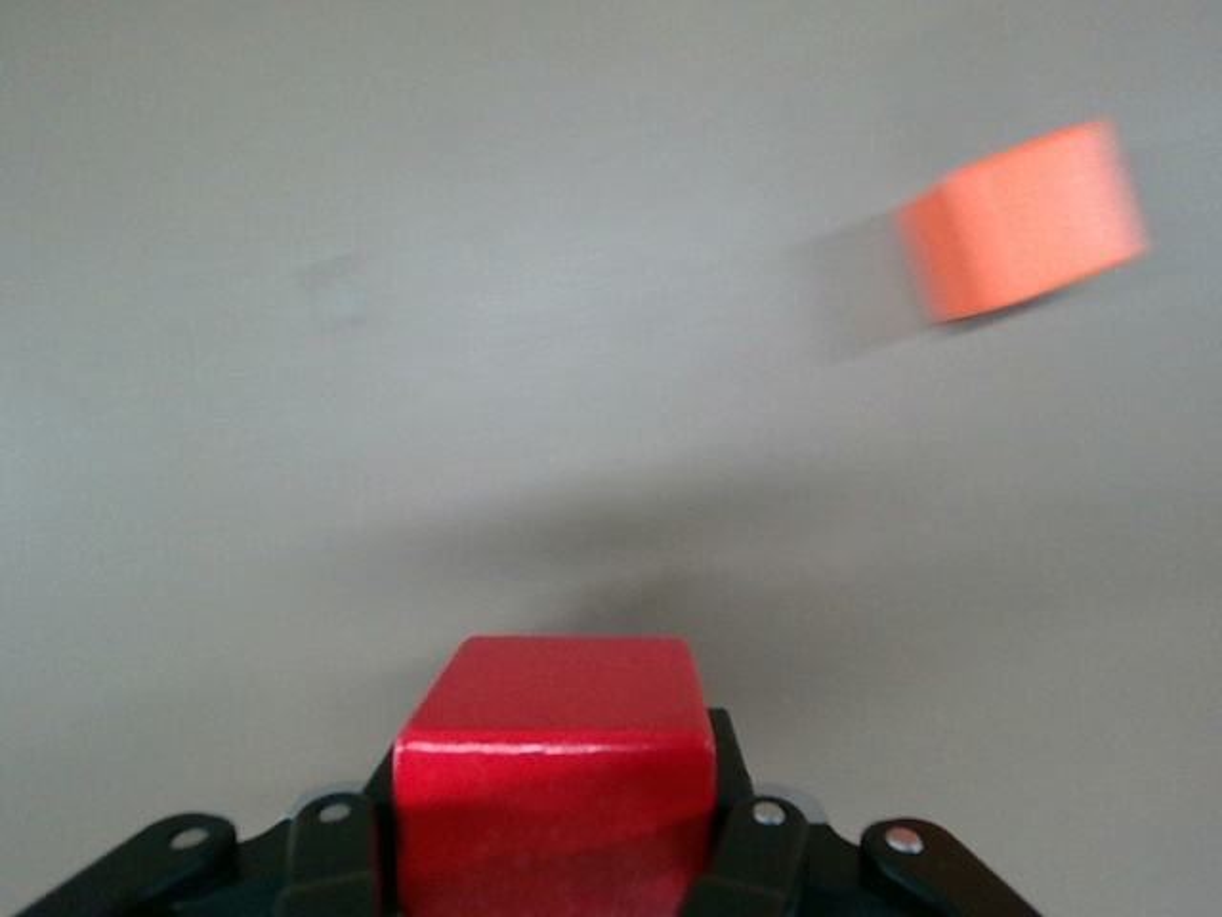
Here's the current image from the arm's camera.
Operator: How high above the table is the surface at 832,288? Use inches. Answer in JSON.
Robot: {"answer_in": 0.0}
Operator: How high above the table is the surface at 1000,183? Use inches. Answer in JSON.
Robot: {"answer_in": 1.6}
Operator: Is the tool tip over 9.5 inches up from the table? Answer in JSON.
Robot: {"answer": false}
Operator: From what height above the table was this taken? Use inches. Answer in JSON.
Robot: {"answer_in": 11.8}
